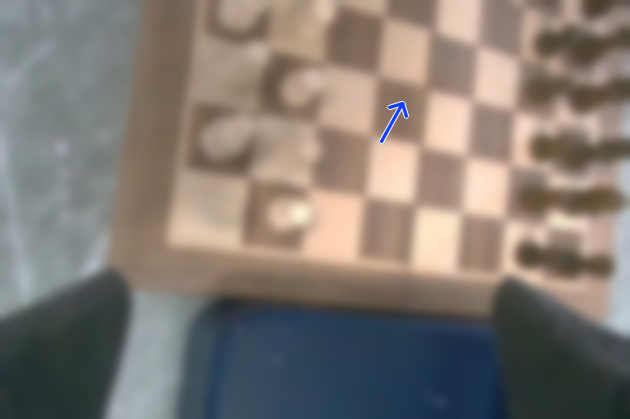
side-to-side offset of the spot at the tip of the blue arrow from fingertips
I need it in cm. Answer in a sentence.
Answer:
Seen from the wrist camera, the spot at the tip of the blue arrow is offset from the fingertips by 4.0 centimeters to the right.
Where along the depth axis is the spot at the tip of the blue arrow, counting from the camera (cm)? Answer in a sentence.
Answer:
The distance from the camera to the spot at the tip of the blue arrow comes out to 32.2 centimeters.
